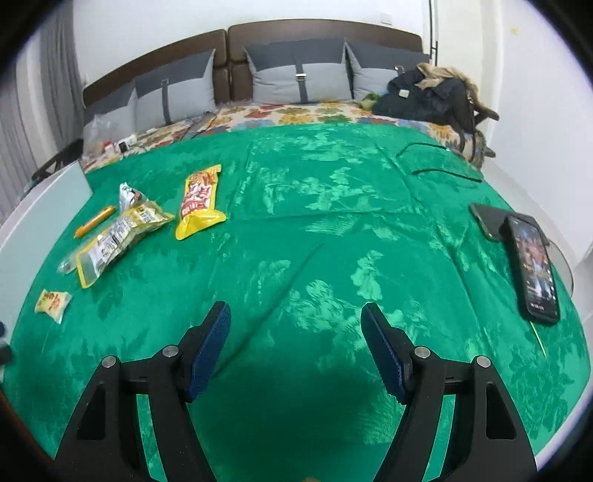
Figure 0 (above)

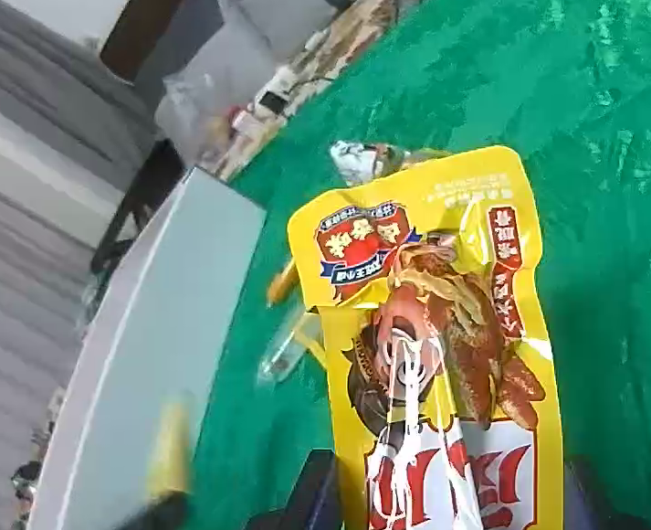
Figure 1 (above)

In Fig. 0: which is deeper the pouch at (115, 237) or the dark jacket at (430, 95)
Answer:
the dark jacket
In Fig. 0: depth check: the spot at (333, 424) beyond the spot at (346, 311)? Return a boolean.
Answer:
false
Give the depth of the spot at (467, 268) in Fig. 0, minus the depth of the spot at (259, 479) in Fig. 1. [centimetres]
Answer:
-16.7 cm
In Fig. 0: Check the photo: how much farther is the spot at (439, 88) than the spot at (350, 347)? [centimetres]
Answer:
approximately 62.9 cm
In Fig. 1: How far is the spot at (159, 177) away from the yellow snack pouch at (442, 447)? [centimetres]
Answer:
approximately 206.5 cm
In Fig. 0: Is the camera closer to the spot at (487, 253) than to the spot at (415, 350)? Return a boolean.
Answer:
false
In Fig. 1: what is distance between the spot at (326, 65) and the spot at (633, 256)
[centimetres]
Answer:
approximately 104.9 cm
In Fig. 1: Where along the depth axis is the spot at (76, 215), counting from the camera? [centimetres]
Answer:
approximately 207.5 cm
